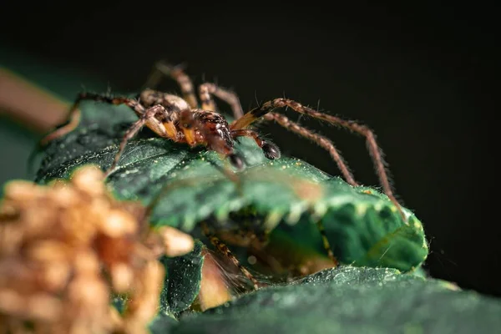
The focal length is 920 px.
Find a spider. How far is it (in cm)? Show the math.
Position in the image: (218, 129)
Edges: (78, 97), (383, 159)
Apparent span = sqrt((383 - 78)^2 + (159 - 97)^2) = 311 px
True span ≈ 2.3 cm
Depth = focal length * true span / apparent span = 920 * 2.3 / 311 = 6.8 cm
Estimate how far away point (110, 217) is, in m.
0.044
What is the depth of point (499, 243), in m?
0.090
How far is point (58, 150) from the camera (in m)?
0.063
